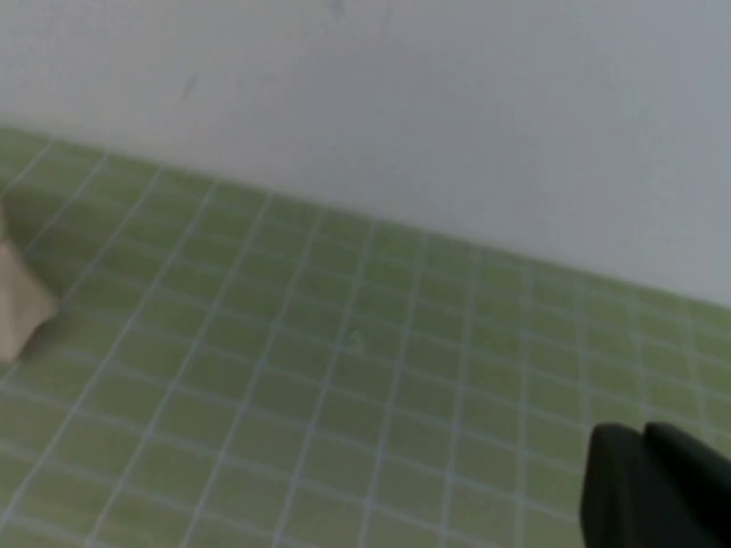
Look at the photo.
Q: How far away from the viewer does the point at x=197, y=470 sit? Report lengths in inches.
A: approximately 17.3in
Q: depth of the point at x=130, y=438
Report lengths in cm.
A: approximately 44.6cm
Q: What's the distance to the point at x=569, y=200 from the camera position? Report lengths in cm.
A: approximately 60.8cm
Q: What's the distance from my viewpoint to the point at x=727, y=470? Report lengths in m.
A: approximately 0.097m
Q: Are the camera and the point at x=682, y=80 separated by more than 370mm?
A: yep
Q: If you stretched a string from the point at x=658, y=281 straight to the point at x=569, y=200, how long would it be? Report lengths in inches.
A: approximately 5.2in
